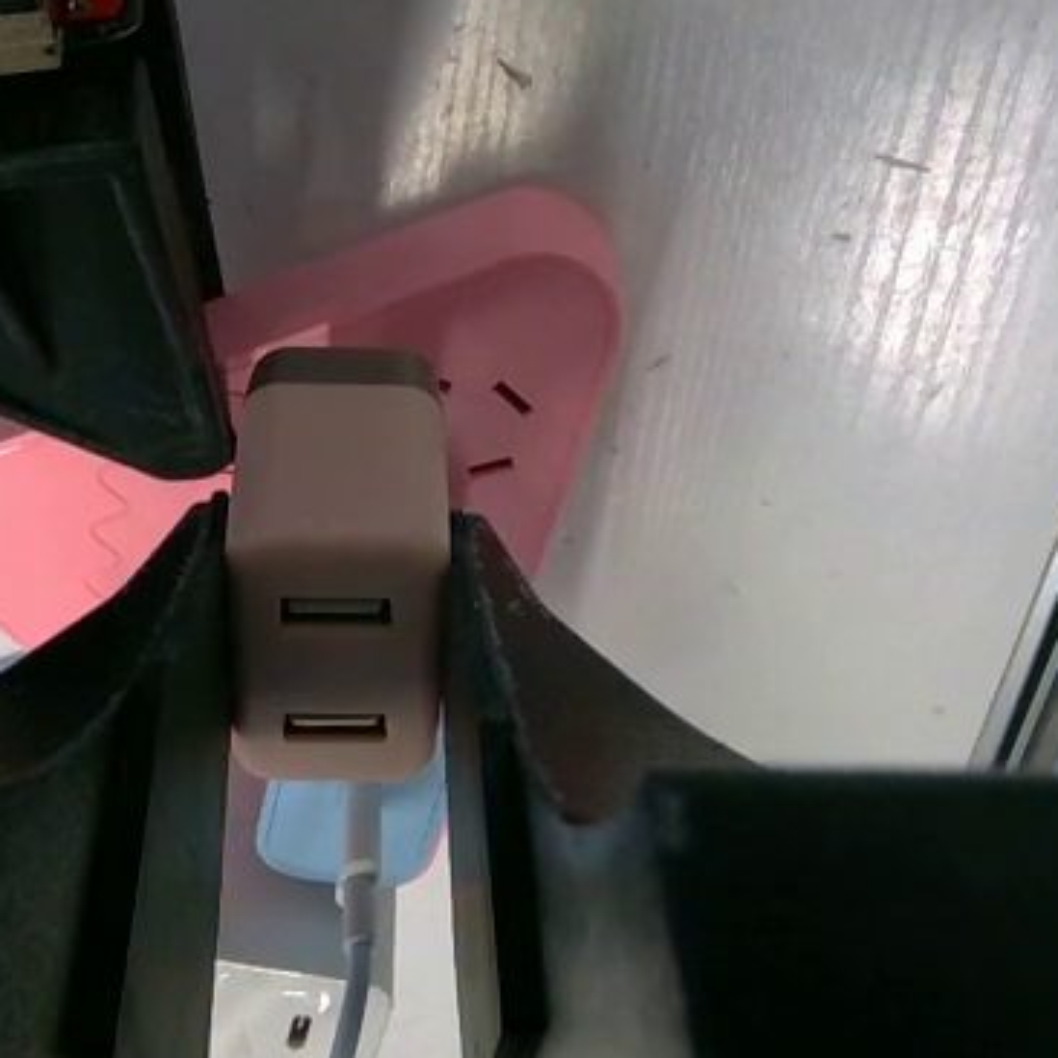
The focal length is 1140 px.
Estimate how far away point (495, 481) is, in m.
0.194
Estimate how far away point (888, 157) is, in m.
0.187
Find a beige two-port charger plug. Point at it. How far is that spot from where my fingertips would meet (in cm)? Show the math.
Where the fingertips would meet: at (355, 532), depth ≈ 14.9 cm
Beige two-port charger plug: at (333, 579), depth ≈ 12.8 cm
Ahead = object depth - fingertip depth = 12.8 - 14.9 = -2.1 cm
Right of the fingertips ≈ -0.2 cm
Down from the fingertips ≈ 0.3 cm
Straight-line distance = sqrt(ahead^2 + right^2 + down^2) = sqrt((-2.1)^2 + (-0.2)^2 + 0.3^2) = 2.1 cm
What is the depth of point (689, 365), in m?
0.210
